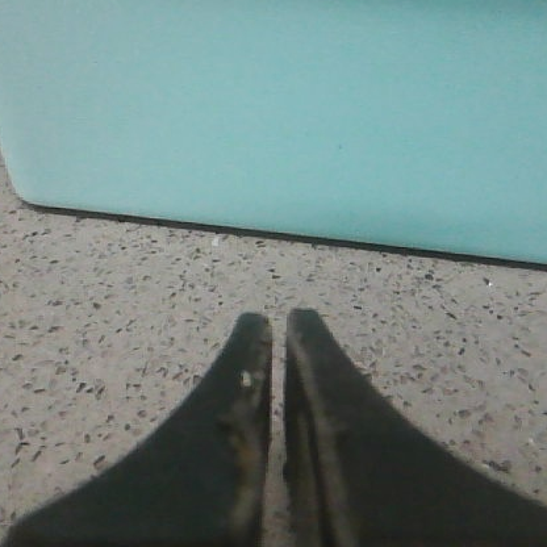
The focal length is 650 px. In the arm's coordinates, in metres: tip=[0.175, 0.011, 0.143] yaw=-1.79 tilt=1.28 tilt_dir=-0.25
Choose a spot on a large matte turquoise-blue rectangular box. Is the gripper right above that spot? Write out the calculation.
Large matte turquoise-blue rectangular box: at (328, 86)
Going straight down, the gripper lands at: (252, 514)
Error right in the picture ≈ 0.013 m
Error up in the picture ≈ 0.088 m
Picture right, in the arm's axes = (cos(yaw), sin(yaw)) = (cos(-1.79), sin(-1.79)) = (-0.217, -0.976)
Picture up, in the arm's axes = (-sin(yaw), cos(yaw)) = (0.976, -0.217)
Move = error right × picture right + error up × picture up = 0.013 × (-0.217, -0.976) + 0.088 × (0.976, -0.217) = (0.083, -0.032) m
New position = tip + move = (0.175, 0.011) + (0.083, -0.032) = (0.258, -0.021) m
Distance to move = √(0.083² + (-0.032)²) = 0.089 m
Lined up (within 0.02 m)? 0.089 ≥ 0.02, so no
